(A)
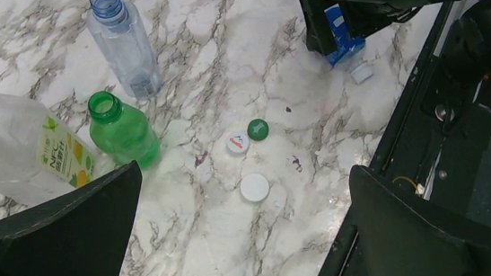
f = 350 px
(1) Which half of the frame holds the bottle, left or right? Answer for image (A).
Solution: left
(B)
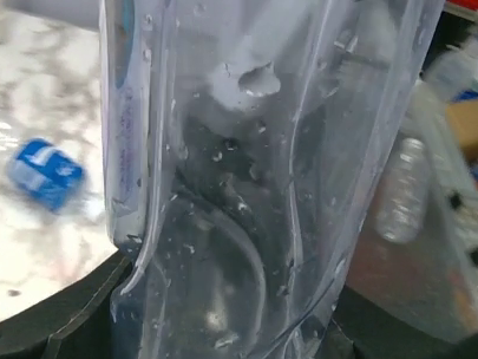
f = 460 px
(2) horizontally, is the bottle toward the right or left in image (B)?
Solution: right
